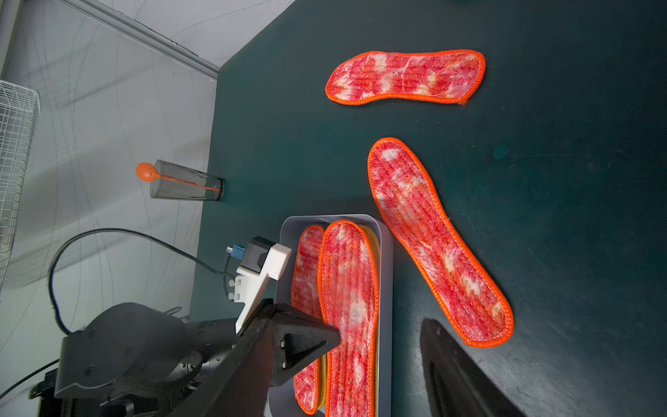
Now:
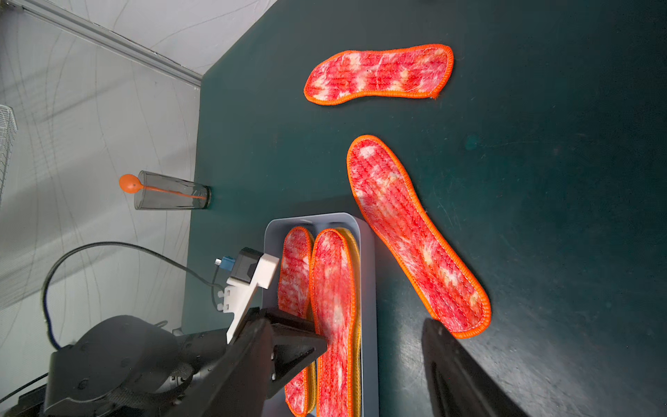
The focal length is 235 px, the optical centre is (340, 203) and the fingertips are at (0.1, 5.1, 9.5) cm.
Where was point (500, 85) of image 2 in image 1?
[534, 95]
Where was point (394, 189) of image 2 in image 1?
[416, 193]
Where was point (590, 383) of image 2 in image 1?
[616, 402]
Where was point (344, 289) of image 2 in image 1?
[365, 284]
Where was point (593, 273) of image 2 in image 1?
[625, 292]
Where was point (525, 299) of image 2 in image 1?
[550, 313]
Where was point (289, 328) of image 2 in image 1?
[301, 318]
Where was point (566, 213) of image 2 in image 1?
[599, 229]
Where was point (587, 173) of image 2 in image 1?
[623, 190]
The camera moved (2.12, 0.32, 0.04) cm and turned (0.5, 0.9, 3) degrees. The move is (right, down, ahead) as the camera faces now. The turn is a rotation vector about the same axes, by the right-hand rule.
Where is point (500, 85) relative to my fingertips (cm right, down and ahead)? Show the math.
Same point in image 1: (534, 95)
Lens distortion: small, but non-square pixels can throw off triangulation
Depth by eye ≈ 22.7 cm
Right of the camera ≈ 15.5 cm
Down from the camera ≈ -10.6 cm
Offset = (right, down, depth) - fingertips = (15.5, -10.6, 22.7) - (0.1, 5.1, 9.5) = (15.4, -15.7, 13.2) cm
Would the fingertips close on that exact spot? no
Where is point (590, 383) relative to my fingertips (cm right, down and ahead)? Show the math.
Same point in image 1: (616, 402)
Lens distortion: small
Without the rotation = (616, 402) rotated by (-0.5, -0.9, -3) degrees = (619, 387)
Disparity in x = 619 - 590 = 29 px
Pixels from centre = 619 - 340 = 279 px
Depth = (focal length × move right - pixels from centre × move ahead) / disparity = (235 × 2.12 - 279 × 0.04) / 29 = (498.2 - 11.16) / 29 = 487.04 / 29 = 16.8 cm
Right of the camera ≈ 17.9 cm
Down from the camera ≈ 12.1 cm
Offset = (right, down, depth) - fingertips = (17.9, 12.1, 16.8) - (0.1, 5.1, 9.5) = (17.8, 7.0, 7.3) cm
Would the fingertips close on that exact spot? no
